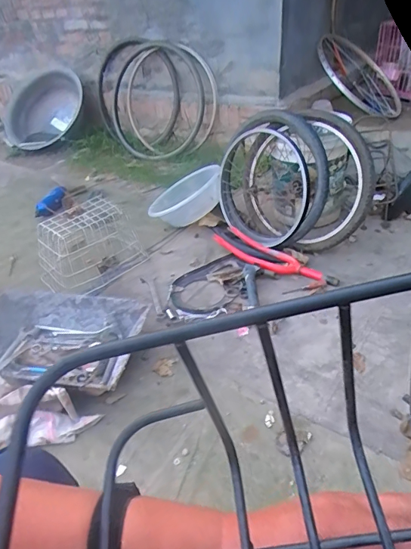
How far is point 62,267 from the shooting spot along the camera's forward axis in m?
1.590

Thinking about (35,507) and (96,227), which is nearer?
(35,507)

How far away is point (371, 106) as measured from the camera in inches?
79.86

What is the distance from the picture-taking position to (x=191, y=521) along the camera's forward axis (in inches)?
10.83

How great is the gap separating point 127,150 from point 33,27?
2.203 feet

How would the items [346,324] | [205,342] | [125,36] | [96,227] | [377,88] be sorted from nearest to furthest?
[346,324] < [205,342] < [96,227] < [125,36] < [377,88]

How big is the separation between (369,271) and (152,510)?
1236mm

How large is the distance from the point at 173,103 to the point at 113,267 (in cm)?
103.5

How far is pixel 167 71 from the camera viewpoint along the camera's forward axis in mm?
2012

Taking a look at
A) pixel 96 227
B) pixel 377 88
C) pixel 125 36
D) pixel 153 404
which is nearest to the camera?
pixel 153 404

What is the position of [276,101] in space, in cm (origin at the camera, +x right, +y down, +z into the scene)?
(31.0, -74.9, 183.3)

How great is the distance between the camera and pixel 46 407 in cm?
97.9

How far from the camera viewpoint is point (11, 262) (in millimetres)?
1561

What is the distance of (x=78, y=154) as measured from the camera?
2268mm

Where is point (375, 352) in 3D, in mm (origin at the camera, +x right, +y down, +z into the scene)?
(438, 202, 1091)

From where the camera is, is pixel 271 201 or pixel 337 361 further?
pixel 271 201

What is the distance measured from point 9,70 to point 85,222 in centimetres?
166.9

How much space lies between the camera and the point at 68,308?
4.094ft

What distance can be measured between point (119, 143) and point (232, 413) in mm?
1718

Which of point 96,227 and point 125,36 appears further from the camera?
point 125,36

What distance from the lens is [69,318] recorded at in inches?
49.08

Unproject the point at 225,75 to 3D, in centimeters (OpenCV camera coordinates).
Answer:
(9.0, -89.6, 189.9)

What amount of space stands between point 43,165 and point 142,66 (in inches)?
29.40
